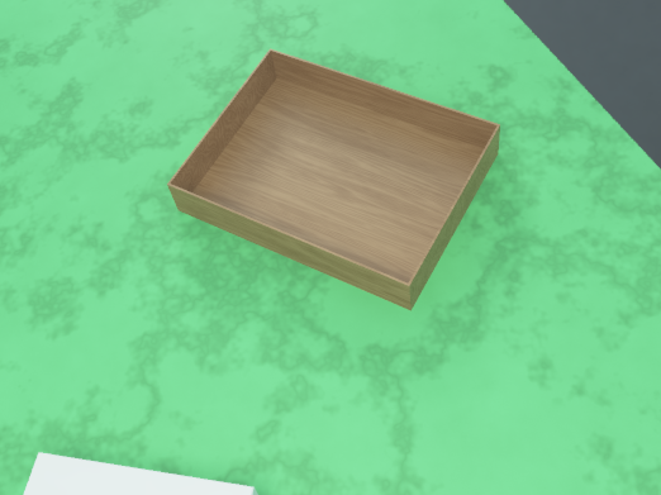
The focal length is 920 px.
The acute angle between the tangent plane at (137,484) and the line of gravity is 90°.
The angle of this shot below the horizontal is 57°.
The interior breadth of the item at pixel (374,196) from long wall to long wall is 6 inches.
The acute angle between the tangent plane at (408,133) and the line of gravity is 90°.
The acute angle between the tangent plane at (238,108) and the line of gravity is 0°.
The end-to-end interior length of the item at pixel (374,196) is 8 inches.
